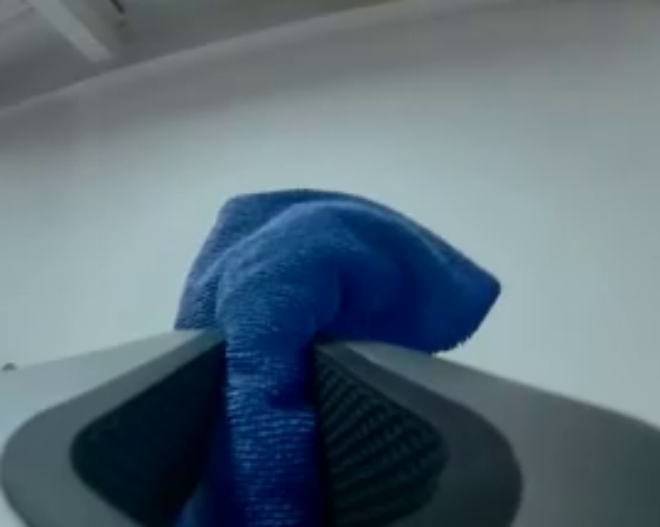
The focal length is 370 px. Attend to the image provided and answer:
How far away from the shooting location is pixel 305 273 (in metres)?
0.111

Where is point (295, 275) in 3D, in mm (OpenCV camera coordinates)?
(-10, 4, 110)

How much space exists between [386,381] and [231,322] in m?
0.047

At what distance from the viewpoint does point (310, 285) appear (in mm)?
111

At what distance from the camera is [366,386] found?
88 millimetres

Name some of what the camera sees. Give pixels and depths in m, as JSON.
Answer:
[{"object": "cloth", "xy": [300, 339], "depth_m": 0.111}]

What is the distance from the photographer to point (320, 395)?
0.365ft

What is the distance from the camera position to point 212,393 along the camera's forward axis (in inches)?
4.17

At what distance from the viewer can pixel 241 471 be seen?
4.19 inches

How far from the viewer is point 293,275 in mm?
110

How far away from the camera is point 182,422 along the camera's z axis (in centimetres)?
9.3

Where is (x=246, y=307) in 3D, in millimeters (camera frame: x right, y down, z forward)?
(-24, 13, 108)
